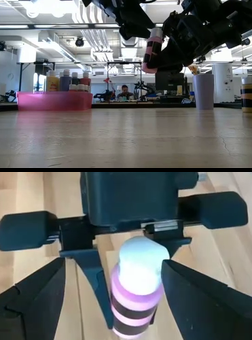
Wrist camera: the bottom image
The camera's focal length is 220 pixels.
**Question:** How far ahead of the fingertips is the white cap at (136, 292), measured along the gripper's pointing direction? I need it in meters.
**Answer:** About 0.008m.

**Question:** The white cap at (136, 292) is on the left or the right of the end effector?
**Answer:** Right.

